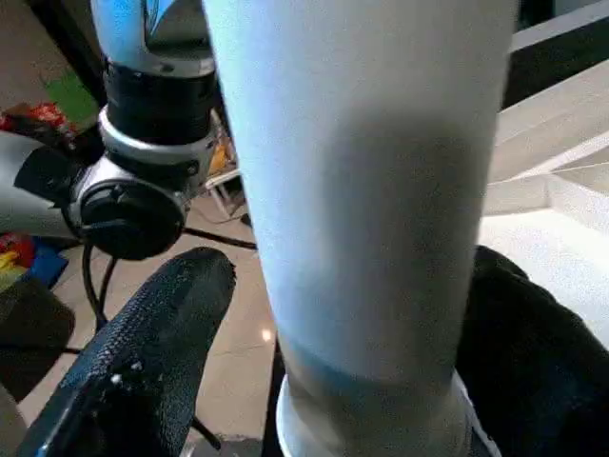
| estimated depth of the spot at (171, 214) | 25.5cm |
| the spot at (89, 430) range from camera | 5.3cm |
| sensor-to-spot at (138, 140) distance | 22.8cm |
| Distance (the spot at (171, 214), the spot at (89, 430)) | 21.4cm |
